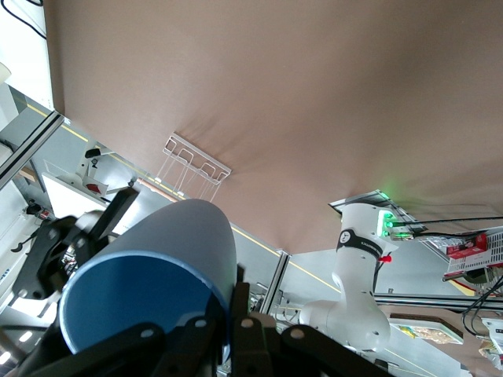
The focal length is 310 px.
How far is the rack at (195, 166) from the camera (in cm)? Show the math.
Real size ≈ 23.0 cm
Edge pixels: (166, 156), (218, 190)
Apparent size = √((218 - 166)² + (190 - 156)²) = 62 px
Depth = focal length × real size / apparent size = 310 × 23.0 / 62 = 115.0 cm
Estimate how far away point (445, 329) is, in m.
1.49
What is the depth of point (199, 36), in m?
0.62
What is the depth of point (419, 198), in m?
0.80
